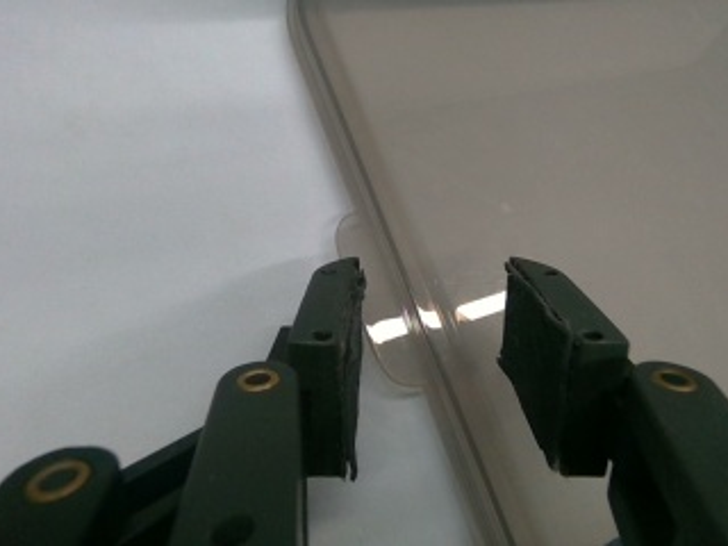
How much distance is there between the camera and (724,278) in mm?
133

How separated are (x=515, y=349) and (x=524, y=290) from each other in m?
0.01

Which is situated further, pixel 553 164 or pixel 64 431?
pixel 553 164

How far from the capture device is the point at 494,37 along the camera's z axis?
167 mm

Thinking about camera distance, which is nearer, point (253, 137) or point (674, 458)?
point (674, 458)

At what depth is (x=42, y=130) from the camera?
4.85 inches

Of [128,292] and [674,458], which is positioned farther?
[128,292]

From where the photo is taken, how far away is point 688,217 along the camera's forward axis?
144mm

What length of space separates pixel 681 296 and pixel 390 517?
9.4cm

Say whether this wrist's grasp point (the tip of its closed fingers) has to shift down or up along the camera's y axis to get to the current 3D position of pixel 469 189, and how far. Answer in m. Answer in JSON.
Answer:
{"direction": "up", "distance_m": 0.029}

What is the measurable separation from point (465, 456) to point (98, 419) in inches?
2.77

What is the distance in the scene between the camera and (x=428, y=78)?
0.15 meters

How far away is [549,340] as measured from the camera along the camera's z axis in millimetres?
75

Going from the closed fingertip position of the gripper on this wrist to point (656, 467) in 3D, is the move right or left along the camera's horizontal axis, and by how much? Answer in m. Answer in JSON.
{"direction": "right", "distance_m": 0.021}

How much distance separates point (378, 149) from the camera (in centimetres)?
12.6

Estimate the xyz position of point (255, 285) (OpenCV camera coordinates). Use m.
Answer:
(-0.025, 0.003, 0.114)

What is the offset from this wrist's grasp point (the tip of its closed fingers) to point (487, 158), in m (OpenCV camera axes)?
(0.020, -0.039, 0.022)

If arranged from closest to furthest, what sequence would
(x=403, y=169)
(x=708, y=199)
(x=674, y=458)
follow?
(x=674, y=458) < (x=403, y=169) < (x=708, y=199)

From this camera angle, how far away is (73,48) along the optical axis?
136 millimetres

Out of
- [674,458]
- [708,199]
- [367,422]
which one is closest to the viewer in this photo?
[674,458]

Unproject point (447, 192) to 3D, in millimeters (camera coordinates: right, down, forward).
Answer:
(21, -20, 124)

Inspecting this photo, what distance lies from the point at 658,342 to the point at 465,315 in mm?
50

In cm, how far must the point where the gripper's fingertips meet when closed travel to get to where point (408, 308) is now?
1.2

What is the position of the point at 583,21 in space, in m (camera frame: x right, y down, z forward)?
(0.083, -0.095, 0.182)

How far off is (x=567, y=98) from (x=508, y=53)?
0.03m

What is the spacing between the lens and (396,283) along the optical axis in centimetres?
10.4

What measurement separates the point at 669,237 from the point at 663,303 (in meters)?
0.03
